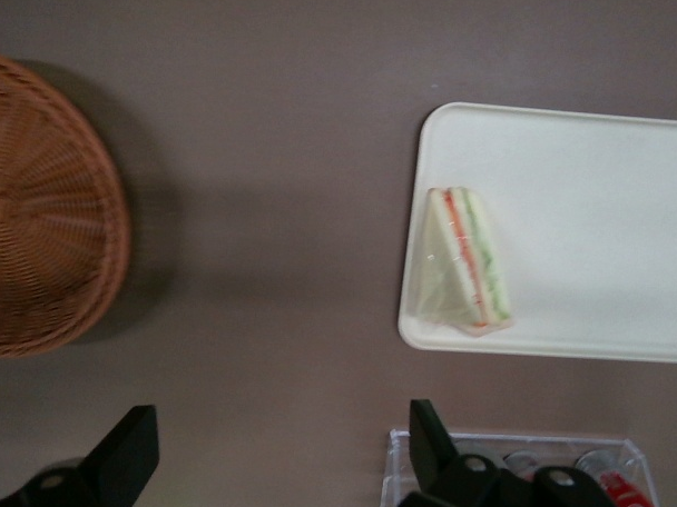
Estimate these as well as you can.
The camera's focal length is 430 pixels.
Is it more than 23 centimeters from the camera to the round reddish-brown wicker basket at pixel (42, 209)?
Yes

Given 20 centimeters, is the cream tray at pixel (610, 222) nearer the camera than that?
No

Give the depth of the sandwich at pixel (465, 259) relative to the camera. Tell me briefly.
It's about 40.6 centimeters away.

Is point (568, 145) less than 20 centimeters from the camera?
No

